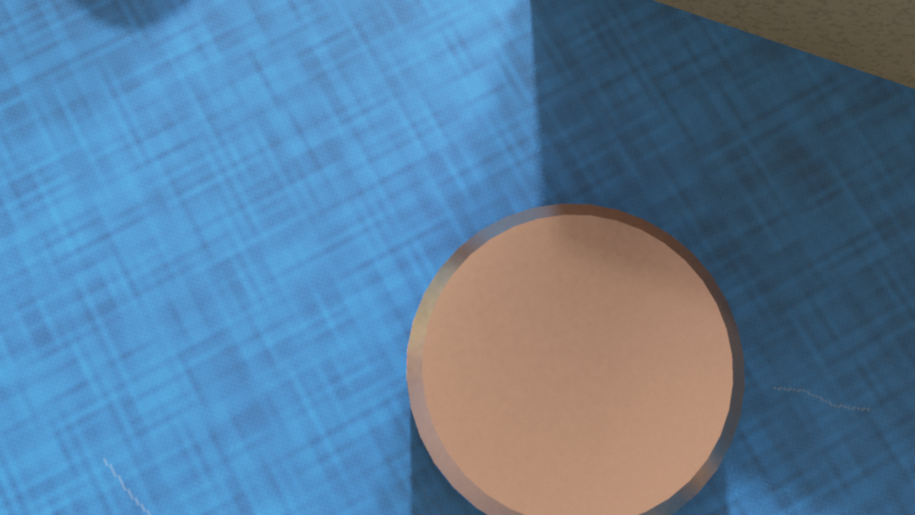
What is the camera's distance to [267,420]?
29.8 centimetres

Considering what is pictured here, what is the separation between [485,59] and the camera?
321 millimetres

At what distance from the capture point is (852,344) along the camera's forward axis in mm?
304

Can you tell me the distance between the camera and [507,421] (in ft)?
0.866

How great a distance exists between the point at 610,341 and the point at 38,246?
16.4 cm

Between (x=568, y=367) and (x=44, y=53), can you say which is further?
(x=44, y=53)

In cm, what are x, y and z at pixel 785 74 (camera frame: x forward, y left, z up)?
(32.1, -9.7, 5.4)

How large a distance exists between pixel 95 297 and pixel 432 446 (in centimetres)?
11.0

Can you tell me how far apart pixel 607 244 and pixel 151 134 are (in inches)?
5.43

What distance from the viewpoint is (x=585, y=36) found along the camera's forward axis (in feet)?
1.060

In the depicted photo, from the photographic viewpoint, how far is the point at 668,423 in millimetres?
264

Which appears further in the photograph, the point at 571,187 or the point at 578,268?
the point at 571,187

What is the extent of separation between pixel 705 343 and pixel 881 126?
3.93 inches

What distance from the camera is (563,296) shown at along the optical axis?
27.1 centimetres

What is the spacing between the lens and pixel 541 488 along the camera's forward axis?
261 millimetres

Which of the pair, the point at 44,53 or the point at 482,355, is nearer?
the point at 482,355

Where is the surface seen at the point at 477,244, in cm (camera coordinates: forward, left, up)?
(27.4, -0.5, 0.3)

